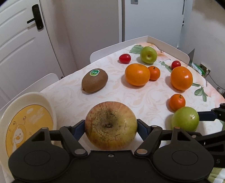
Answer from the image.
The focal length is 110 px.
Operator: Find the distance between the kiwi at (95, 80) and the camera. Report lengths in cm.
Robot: Depth: 20.1 cm.
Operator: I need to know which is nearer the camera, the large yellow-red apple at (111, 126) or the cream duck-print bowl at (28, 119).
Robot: The large yellow-red apple is closer to the camera.
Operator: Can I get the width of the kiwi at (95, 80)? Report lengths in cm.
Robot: Looks like 6.0 cm.
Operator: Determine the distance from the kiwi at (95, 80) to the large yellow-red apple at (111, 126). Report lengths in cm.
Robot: Around 11.2 cm, point to point.
